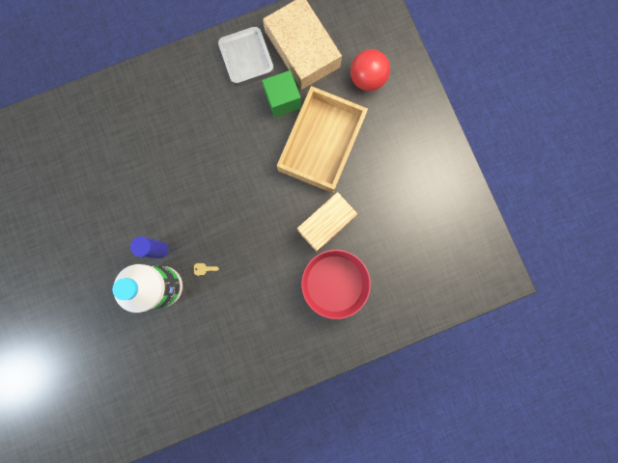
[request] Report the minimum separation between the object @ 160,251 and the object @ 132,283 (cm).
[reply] 1.3
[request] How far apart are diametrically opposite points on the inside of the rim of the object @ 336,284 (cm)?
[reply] 10.6
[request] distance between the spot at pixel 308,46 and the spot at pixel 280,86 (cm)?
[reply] 8.5
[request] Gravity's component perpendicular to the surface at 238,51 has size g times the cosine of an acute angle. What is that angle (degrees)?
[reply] 0
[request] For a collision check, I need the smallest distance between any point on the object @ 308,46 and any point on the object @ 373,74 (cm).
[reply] 2.0
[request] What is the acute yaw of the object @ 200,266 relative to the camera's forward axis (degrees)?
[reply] 90
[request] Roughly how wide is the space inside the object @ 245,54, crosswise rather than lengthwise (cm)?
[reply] 6.5
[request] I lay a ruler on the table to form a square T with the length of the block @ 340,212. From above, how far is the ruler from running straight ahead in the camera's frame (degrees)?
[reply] 42
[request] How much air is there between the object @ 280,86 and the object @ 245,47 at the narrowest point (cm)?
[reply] 2.4
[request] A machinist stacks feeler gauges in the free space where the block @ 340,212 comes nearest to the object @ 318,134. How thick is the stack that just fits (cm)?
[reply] 0.8
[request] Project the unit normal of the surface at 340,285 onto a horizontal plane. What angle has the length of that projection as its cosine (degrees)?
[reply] 90
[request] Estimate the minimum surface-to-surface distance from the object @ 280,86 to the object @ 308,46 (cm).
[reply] 0.8
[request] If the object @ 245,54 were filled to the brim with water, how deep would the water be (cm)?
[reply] 1.0
